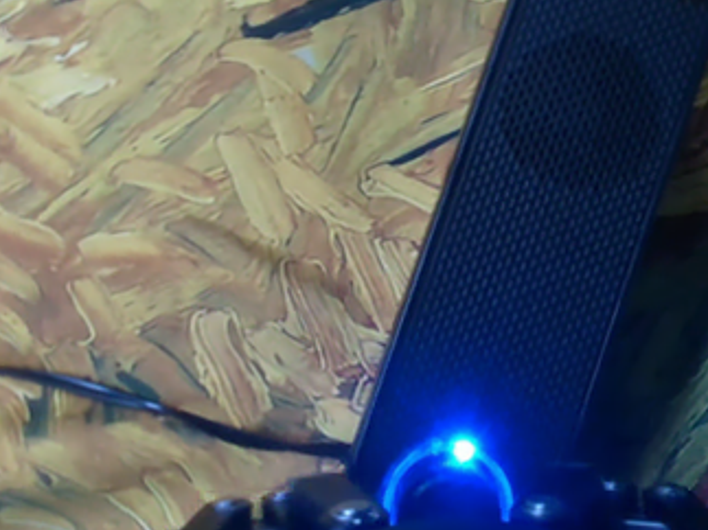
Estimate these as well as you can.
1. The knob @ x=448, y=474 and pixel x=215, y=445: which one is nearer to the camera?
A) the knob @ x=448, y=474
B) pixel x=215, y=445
A)
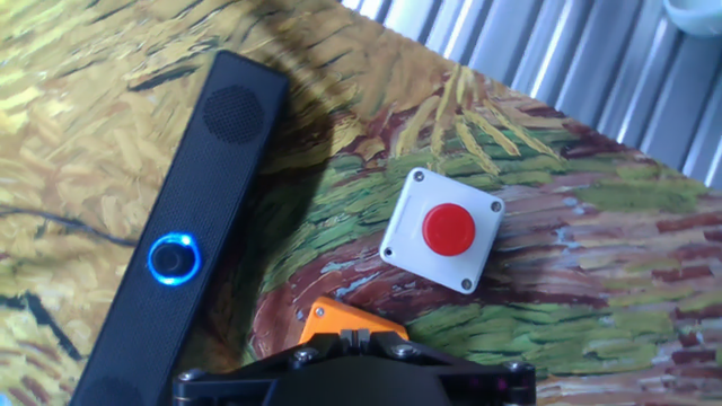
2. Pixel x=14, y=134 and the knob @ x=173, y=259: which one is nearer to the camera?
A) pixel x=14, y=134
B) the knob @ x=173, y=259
B)
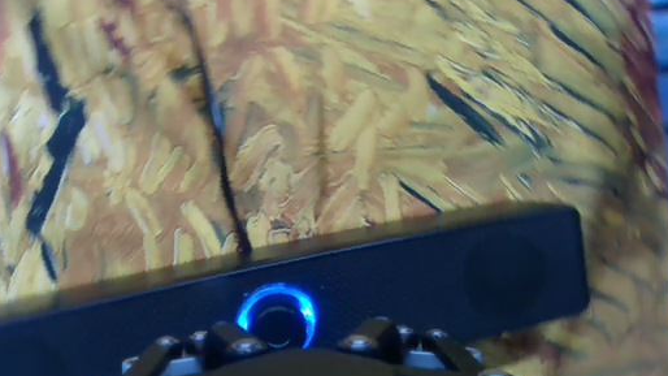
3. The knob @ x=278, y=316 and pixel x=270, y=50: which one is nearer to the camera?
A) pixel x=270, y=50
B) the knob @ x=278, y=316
B)
